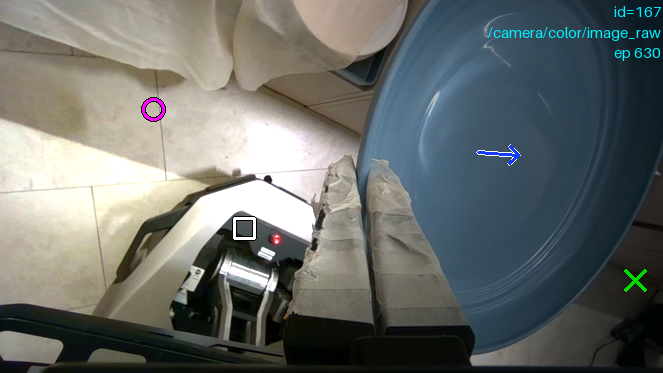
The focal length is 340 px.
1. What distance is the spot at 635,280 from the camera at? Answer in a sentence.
It's about 2338 mm away.
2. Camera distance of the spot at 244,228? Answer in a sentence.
Its depth is about 830 mm.
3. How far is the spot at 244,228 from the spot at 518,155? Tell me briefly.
About 734 mm apart.
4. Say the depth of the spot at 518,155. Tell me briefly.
About 177 mm.
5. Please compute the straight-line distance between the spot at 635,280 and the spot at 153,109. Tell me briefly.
About 3095 mm.
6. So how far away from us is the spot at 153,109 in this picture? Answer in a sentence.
The camera is 920 mm from the spot at 153,109.
